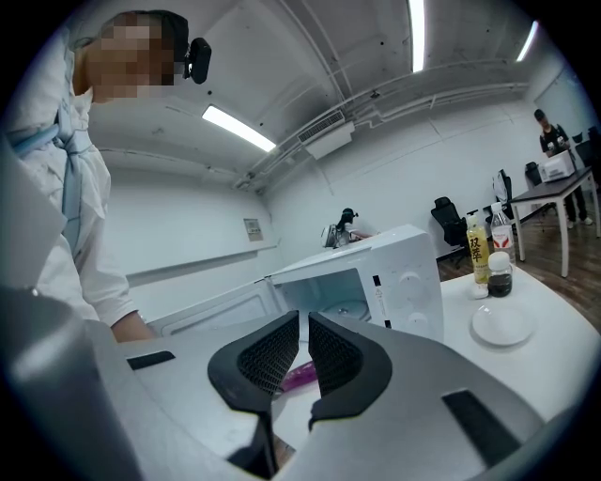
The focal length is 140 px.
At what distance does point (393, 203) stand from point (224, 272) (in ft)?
10.40

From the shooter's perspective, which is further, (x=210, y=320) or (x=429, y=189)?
(x=429, y=189)

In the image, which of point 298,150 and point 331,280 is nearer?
point 331,280

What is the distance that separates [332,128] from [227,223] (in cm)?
249.0

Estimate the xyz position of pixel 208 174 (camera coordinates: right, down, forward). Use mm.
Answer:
(-1671, -1189, 2149)

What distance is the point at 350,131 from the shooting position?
2.10 m

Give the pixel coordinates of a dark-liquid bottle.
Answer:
[499,271]

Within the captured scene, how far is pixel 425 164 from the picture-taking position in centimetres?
191.1

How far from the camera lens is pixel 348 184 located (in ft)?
8.58

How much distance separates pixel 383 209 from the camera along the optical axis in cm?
237.2

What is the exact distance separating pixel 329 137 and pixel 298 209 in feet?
5.26

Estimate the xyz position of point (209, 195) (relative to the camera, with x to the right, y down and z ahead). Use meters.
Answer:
(-1.675, -0.811, 2.257)

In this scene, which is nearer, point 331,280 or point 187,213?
point 331,280

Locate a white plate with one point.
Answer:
(500, 323)

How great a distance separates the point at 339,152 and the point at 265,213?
2.20 m

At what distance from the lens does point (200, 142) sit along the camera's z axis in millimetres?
1684

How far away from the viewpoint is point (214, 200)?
2324 millimetres

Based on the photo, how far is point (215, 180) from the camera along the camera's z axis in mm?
2403

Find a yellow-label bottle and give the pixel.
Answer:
(477,246)

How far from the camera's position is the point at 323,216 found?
2.90 meters
